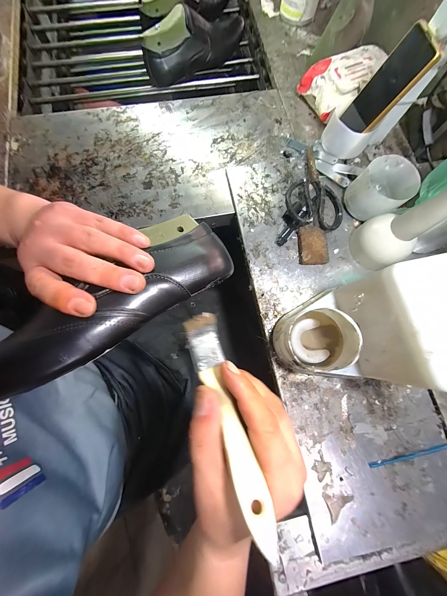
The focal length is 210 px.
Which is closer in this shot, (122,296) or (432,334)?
(122,296)

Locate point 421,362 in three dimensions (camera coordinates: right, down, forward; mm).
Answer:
(194, 63, 206)

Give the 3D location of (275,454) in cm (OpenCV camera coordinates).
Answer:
(3.2, 9.8, 13.2)

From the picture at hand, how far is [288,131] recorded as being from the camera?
456 mm

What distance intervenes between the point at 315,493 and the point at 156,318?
16.18 inches

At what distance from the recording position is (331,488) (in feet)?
1.018

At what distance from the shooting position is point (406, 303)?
214 mm

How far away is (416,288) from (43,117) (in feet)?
2.379

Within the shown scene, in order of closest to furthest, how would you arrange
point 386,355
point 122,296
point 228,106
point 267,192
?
1. point 122,296
2. point 386,355
3. point 267,192
4. point 228,106

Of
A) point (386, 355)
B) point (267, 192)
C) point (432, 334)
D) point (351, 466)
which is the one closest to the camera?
point (432, 334)

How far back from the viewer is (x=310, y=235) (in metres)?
0.381

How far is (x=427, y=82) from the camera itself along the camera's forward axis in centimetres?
34.1

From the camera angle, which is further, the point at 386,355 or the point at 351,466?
the point at 351,466

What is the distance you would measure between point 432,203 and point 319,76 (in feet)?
1.192

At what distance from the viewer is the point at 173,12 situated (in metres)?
0.462

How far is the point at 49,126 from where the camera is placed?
0.440 meters

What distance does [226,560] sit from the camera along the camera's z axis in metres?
0.153

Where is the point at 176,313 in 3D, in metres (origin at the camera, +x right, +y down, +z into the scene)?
(-0.110, 0.037, 0.493)

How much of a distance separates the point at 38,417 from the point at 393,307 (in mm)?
415

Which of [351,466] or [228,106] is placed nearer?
[351,466]

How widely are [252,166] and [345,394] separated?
44.7 centimetres

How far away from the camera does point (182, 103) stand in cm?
45.5

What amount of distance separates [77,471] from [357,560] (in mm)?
402
